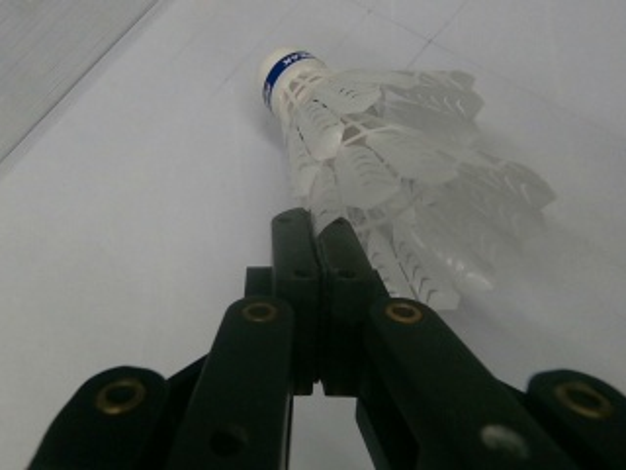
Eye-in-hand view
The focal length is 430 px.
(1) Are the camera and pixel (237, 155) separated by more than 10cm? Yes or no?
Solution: yes
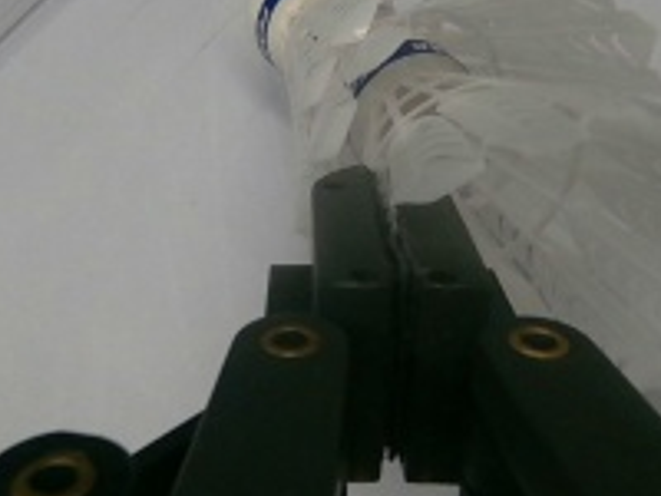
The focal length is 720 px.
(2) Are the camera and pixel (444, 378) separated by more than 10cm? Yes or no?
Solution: no
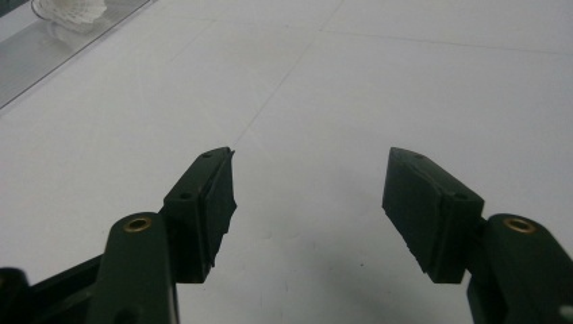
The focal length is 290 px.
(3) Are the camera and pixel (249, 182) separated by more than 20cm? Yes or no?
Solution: no
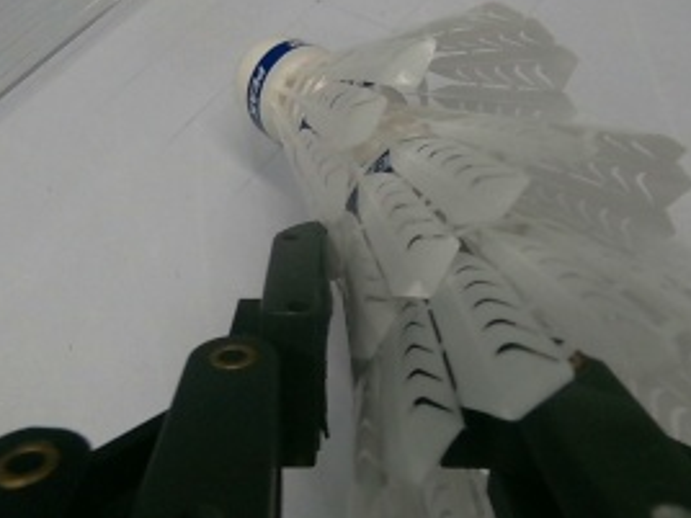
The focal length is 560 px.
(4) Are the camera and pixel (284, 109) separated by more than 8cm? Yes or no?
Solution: yes
